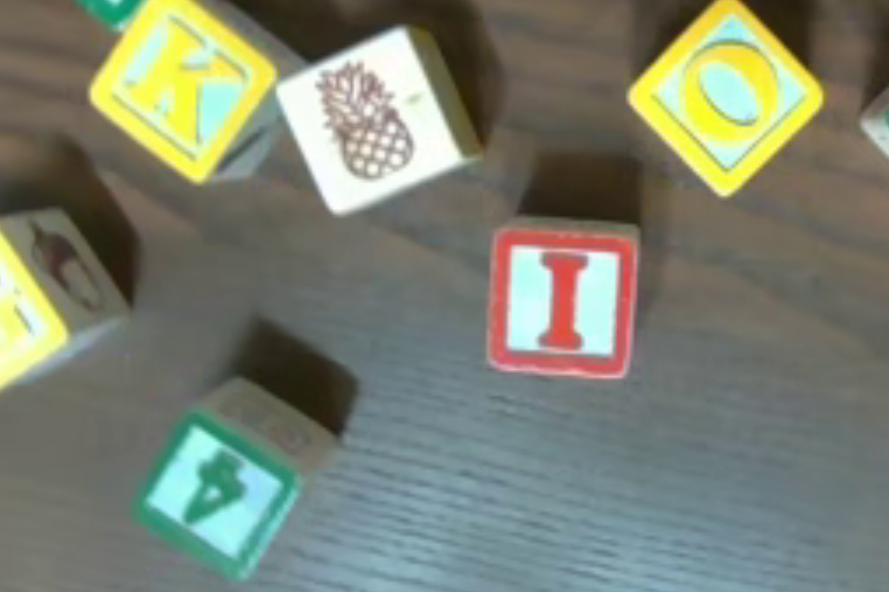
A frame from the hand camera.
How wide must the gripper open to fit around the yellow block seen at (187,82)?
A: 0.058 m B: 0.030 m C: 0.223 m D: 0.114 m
B
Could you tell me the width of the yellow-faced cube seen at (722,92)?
0.029 m
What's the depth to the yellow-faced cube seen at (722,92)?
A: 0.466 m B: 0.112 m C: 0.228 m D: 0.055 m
C
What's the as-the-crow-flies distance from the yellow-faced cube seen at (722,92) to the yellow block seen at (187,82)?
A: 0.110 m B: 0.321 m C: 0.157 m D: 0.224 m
A
